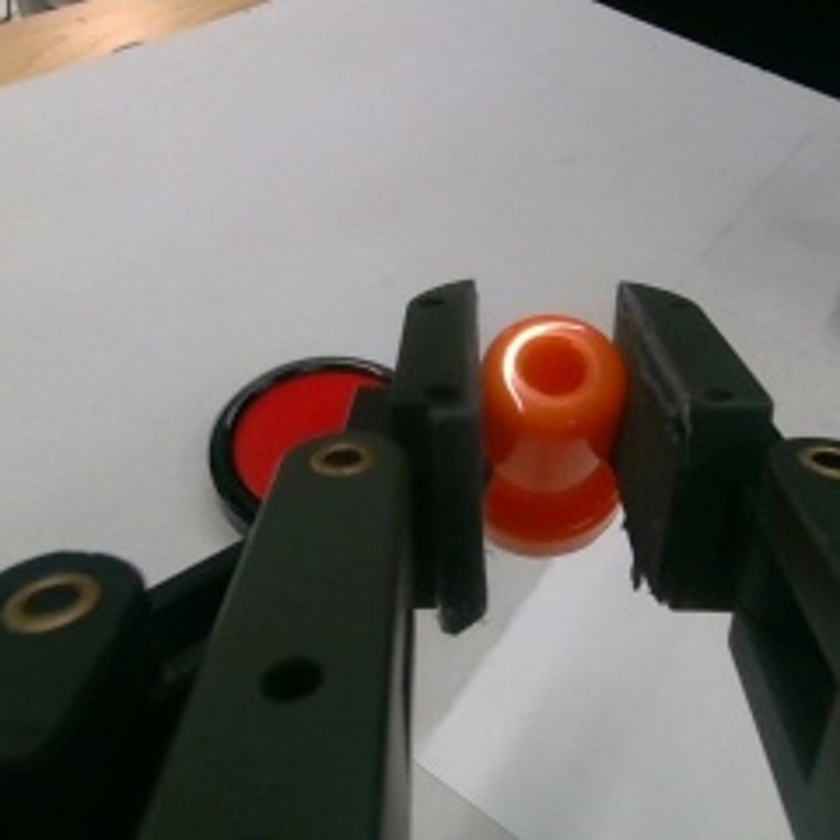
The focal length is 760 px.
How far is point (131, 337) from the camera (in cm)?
25.0
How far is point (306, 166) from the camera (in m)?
0.330
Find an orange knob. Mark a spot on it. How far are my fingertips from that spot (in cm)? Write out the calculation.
Where the fingertips would meet: pixel (526, 387), depth ≈ 10.8 cm
Orange knob: pixel (551, 362), depth ≈ 10.3 cm
Forward = object depth - fingertip depth = 10.3 - 10.8 = -0.5 cm
Right of the fingertips ≈ 0.3 cm
Down from the fingertips ≈ -0.3 cm
Straight-line distance = √(forward² + right² + down²) = √((-0.5)² + 0.3² + (-0.3)²) = 0.7 cm
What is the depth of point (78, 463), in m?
0.215
